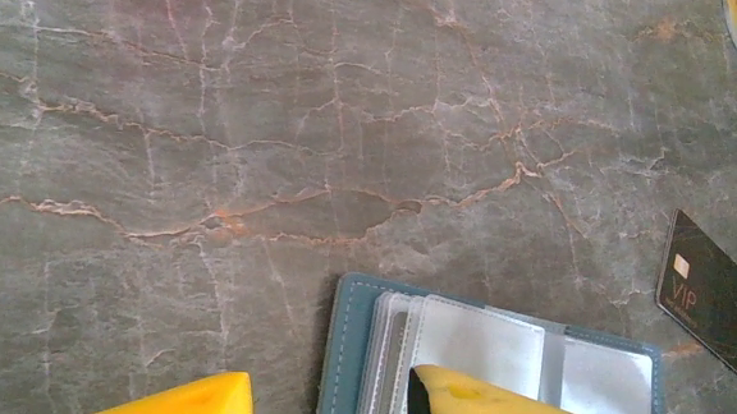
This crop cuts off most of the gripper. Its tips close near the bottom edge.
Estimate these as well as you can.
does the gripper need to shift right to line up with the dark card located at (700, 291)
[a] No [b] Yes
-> [b]
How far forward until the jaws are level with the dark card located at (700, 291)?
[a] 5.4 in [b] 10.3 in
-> [a]
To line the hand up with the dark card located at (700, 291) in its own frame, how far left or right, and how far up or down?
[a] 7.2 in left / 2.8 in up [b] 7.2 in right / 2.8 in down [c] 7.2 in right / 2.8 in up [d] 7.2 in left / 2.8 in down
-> [b]
